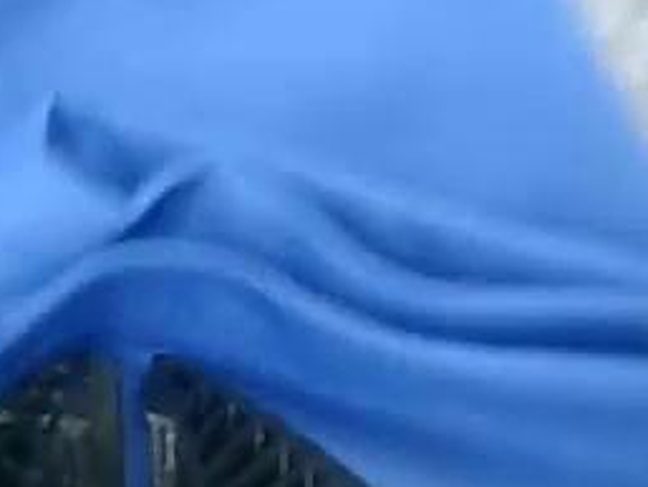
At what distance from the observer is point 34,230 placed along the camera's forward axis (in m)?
0.118

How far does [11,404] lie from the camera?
0.117 meters

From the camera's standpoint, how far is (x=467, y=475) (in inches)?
5.26

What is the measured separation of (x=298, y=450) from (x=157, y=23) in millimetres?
46

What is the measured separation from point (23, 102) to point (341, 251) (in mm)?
38

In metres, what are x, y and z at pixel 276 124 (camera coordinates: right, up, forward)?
(-0.005, 0.013, 0.122)

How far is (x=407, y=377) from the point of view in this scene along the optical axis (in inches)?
5.04

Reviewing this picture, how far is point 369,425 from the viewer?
0.430 feet

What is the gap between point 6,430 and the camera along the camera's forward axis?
114 millimetres

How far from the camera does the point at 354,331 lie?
4.93 inches

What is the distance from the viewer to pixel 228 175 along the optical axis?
0.121 m

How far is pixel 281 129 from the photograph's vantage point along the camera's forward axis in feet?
0.402

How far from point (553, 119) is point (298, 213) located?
30 millimetres

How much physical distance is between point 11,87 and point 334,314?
4.2cm

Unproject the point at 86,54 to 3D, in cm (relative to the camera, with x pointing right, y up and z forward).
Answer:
(-2.5, 2.0, 11.8)

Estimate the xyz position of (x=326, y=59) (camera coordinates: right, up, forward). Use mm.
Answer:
(0, 20, 122)

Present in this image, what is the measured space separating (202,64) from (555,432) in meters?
0.057
